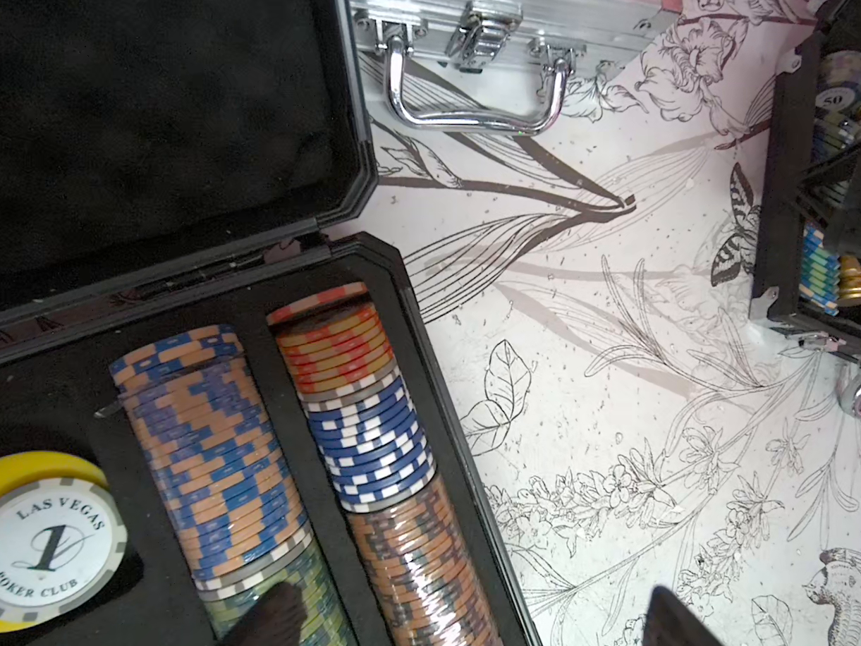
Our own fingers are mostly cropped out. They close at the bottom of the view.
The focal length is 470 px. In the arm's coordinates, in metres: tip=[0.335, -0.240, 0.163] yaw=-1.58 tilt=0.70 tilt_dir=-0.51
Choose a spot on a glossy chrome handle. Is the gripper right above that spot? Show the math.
Glossy chrome handle: at (471, 122)
Spot straight below the gripper: (388, 521)
Gap right in the image ≈ 0.051 m
Gap up in the image ≈ 0.184 m
Image right, in the arm's axes = (cos(yaw), sin(yaw)) = (cos(-1.58), sin(-1.58)) = (-0.009, -1.000)
Image up, in the arm's axes = (-sin(yaw), cos(yaw)) = (1.000, -0.009)
Move = gap right · image right + gap up · image up = 0.051 · (-0.009, -1.000) + 0.184 · (1.000, -0.009) = (0.184, -0.053) m
Target = tip + move = (0.335, -0.240) + (0.184, -0.053) = (0.519, -0.293) m
Distance to move = √(0.184² + (-0.053)²) = 0.191 m
Lined up (within 0.02 m)? 0.191 ≥ 0.02, so no
